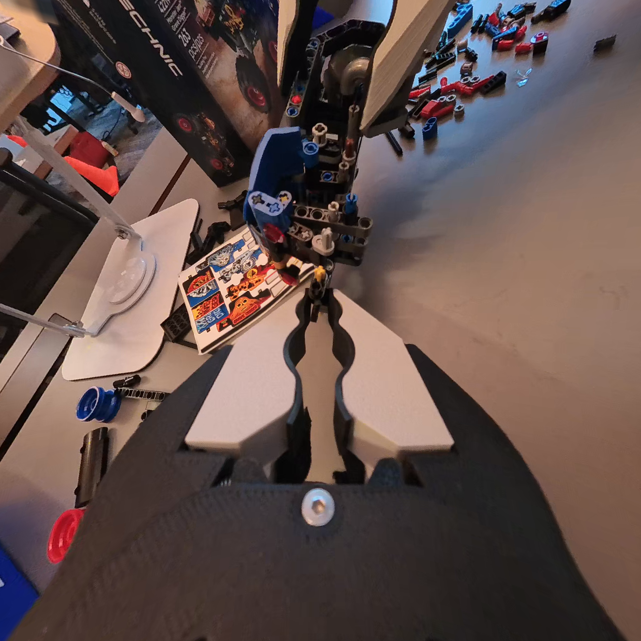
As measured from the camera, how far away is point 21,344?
0.40m

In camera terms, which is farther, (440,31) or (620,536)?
(440,31)

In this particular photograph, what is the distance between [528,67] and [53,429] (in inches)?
21.21

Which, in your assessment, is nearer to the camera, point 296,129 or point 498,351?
point 296,129

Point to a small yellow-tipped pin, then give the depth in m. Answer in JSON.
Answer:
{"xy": [318, 276], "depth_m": 0.124}

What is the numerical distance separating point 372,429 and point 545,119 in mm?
243

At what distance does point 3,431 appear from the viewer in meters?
0.32

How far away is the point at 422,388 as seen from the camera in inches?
3.06

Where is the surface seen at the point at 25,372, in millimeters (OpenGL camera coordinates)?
(-392, -69, -358)

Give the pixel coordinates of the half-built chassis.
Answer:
(326,207)

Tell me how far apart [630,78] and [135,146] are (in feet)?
13.28

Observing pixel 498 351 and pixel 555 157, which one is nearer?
pixel 498 351

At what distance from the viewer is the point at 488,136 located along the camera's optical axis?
0.645 ft

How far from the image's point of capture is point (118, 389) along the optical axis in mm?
249

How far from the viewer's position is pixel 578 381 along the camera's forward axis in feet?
0.41

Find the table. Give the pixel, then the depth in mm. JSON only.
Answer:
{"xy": [502, 276], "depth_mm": 155}

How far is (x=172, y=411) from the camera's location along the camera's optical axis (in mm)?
71

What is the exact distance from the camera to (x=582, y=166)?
0.16 meters

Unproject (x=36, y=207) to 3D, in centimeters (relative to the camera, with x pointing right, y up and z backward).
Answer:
(-101.1, 40.1, -95.7)

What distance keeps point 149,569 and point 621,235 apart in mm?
221
